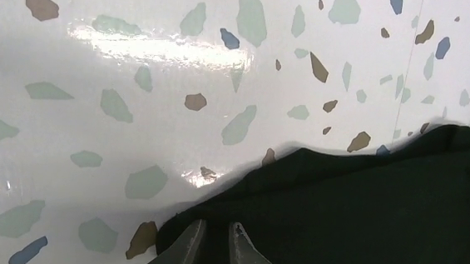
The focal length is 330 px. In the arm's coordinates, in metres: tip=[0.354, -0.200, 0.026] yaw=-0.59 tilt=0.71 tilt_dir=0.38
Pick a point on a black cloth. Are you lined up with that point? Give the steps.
Black cloth: at (363, 213)
Where the gripper would land if it went straight down: (208, 219)
Offset right in the image ≈ 0.104 m
Offset up in the image ≈ -0.015 m
Image right, in the arm's axes = (cos(yaw), sin(yaw)) = (cos(-0.59), sin(-0.59)) = (0.831, -0.556)
Image up, in the arm's axes = (-sin(yaw), cos(yaw)) = (0.556, 0.831)
Move = offset right * image right + offset up * image up = 0.104 * (0.831, -0.556) + (-0.015) * (0.556, 0.831) = (0.078, -0.070) m
New position = tip + move = (0.354, -0.200) + (0.078, -0.070) = (0.432, -0.270) m
Length of the move = sqrt(0.078^2 + (-0.070)^2) = 0.105 m
Lined up (within 0.02 m)? 0.105 >= 0.02, so no
